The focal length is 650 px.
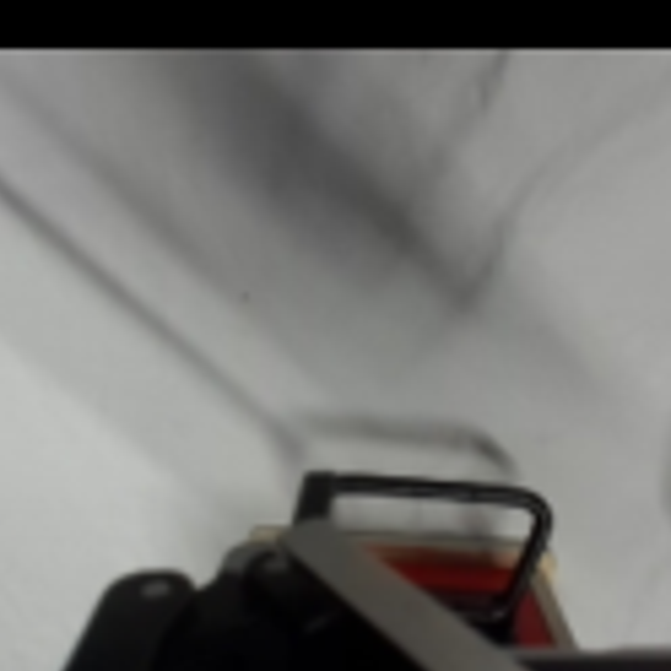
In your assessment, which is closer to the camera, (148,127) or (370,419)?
(148,127)

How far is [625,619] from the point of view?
1.078ft

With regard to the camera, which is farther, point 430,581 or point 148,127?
point 430,581

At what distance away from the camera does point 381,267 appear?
0.916ft

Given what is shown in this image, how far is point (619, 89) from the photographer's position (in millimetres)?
258

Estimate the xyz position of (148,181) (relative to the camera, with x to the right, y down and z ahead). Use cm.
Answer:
(-7.3, -6.0, 27.2)

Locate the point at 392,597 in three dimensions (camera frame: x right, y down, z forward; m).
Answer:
(0.008, 0.037, 0.089)

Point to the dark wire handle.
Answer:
(424, 500)

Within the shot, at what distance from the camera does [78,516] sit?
315 mm

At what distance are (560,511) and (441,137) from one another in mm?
185

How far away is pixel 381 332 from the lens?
0.287 meters

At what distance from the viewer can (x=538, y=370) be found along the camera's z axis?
0.291m

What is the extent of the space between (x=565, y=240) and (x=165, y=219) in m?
0.165

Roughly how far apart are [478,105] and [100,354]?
0.188 m

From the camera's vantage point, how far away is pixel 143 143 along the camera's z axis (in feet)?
0.879

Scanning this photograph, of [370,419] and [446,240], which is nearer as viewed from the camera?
[446,240]

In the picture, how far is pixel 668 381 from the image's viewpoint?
11.46 inches

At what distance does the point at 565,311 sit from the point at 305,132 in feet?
0.434
